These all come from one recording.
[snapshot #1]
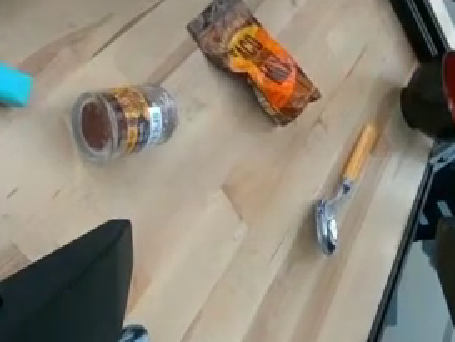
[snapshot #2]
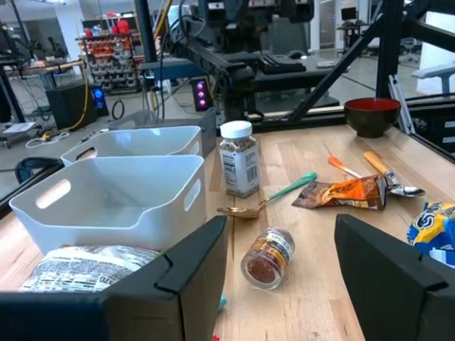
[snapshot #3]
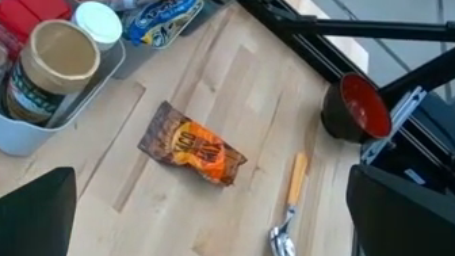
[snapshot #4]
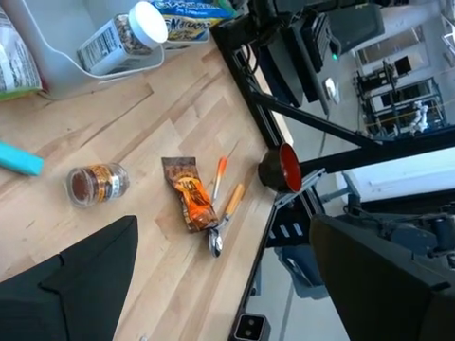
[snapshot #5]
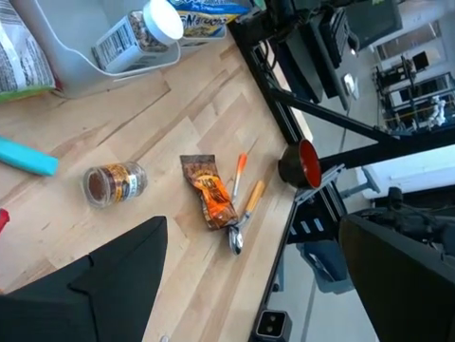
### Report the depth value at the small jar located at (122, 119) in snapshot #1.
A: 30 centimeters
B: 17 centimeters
A

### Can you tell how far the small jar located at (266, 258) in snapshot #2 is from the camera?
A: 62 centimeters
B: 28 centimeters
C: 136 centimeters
B

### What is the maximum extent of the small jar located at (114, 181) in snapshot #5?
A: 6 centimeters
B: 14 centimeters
A

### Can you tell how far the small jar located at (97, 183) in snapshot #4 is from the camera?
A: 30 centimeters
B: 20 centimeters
A

